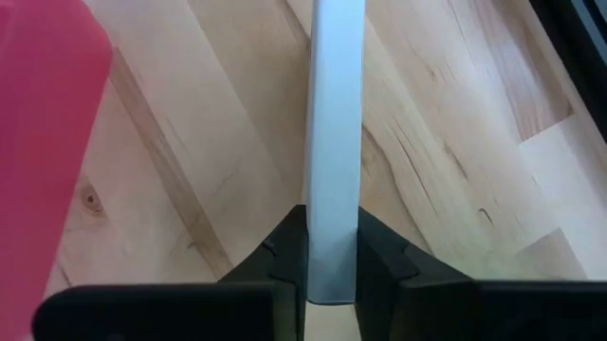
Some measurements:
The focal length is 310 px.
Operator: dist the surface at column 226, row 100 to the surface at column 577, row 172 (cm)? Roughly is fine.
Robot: about 21 centimeters
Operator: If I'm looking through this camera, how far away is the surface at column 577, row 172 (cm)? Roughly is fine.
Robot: about 18 centimeters
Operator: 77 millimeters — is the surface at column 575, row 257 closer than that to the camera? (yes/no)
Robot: no
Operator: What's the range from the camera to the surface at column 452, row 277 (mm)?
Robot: about 61 millimeters
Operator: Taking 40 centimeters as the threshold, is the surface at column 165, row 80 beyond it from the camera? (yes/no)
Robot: no
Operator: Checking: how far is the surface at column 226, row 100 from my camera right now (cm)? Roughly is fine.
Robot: about 17 centimeters
